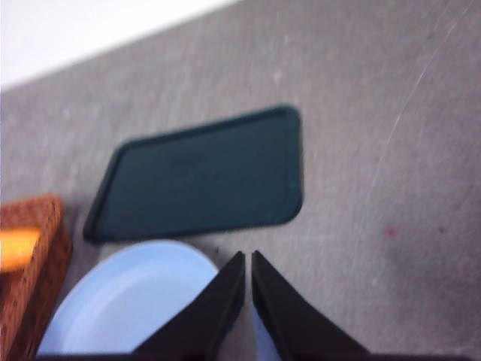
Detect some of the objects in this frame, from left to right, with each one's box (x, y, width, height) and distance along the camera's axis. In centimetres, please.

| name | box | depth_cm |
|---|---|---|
| brown wicker basket | [0, 195, 72, 166] | 31.9 |
| yellow object | [0, 227, 41, 45] | 37.8 |
| light blue plate | [38, 241, 180, 113] | 34.4 |
| dark green tray | [83, 106, 219, 137] | 37.3 |

